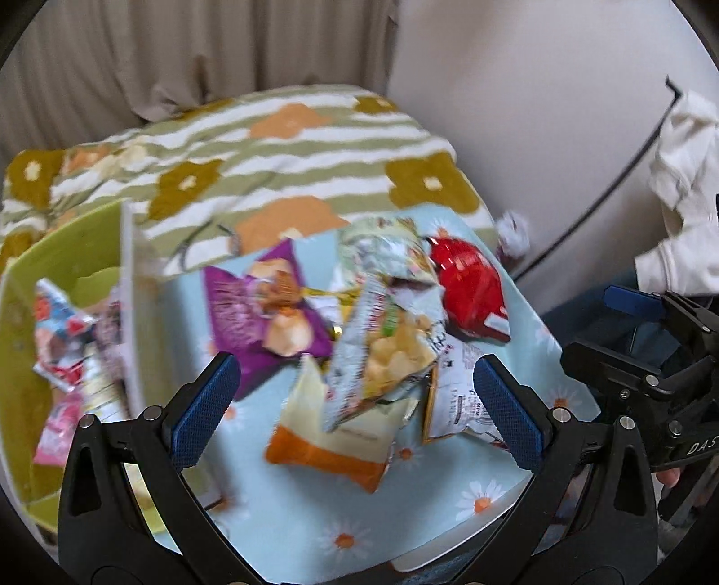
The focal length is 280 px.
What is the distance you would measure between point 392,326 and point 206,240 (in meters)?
0.543

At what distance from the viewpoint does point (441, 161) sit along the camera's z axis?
2.497 feet

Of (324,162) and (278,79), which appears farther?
(278,79)

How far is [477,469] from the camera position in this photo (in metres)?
0.220

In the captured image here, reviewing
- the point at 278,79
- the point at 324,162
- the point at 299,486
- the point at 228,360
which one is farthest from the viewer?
the point at 278,79

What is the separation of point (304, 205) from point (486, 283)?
494 mm

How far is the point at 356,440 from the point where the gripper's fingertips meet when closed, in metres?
0.114

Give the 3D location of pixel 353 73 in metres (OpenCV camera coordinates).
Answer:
(-0.025, -1.043, 1.137)

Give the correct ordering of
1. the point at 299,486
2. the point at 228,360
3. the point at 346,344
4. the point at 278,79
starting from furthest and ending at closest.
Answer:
the point at 278,79, the point at 299,486, the point at 346,344, the point at 228,360

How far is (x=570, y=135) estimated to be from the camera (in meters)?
0.533

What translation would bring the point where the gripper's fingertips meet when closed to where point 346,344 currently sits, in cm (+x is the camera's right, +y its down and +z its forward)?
(-0.8, 1.1, 4.9)

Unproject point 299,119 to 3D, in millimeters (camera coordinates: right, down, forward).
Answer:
(-204, -536, 822)

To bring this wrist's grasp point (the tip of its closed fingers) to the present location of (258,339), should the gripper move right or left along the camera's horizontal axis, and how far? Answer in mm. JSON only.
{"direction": "left", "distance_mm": 83}

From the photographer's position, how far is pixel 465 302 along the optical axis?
0.258 meters

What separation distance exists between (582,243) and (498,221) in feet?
1.040

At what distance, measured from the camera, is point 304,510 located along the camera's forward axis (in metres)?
0.189

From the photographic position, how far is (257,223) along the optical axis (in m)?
0.593

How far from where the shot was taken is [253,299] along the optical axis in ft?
0.733

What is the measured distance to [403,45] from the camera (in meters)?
0.969

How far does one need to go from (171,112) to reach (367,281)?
1215 millimetres

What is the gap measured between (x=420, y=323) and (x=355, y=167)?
0.630m

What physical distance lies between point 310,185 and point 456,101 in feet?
2.309

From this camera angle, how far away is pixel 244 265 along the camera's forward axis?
0.332 meters

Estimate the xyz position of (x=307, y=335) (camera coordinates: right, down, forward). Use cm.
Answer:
(-4.7, 5.3, 24.5)

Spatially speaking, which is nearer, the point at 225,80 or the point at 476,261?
the point at 476,261

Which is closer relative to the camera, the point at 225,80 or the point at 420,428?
the point at 420,428

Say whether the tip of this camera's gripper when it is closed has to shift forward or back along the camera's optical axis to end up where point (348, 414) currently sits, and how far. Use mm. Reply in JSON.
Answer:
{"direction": "forward", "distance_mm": 48}
